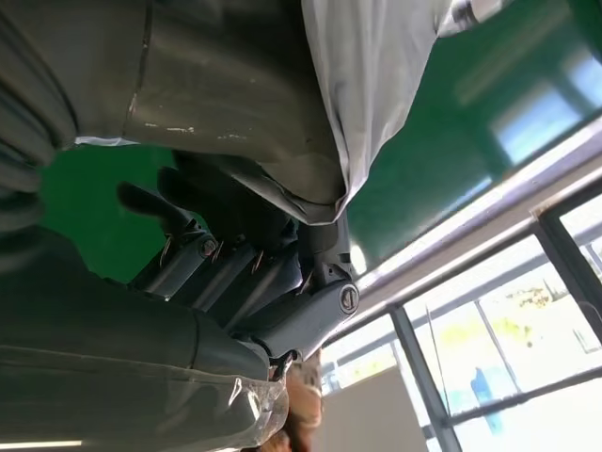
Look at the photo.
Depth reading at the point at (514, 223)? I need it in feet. Approximately 9.1 feet
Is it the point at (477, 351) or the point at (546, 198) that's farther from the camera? The point at (477, 351)
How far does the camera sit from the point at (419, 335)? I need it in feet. Approximately 11.5 feet
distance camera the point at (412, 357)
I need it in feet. Approximately 11.2 feet
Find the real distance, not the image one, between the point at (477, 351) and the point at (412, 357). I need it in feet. Approximately 1.8 feet
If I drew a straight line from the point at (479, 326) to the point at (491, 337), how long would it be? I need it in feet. Approximately 0.4 feet
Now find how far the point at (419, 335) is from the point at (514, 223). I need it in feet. Approximately 4.3 feet
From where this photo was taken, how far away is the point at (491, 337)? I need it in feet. Approximately 10.0 feet
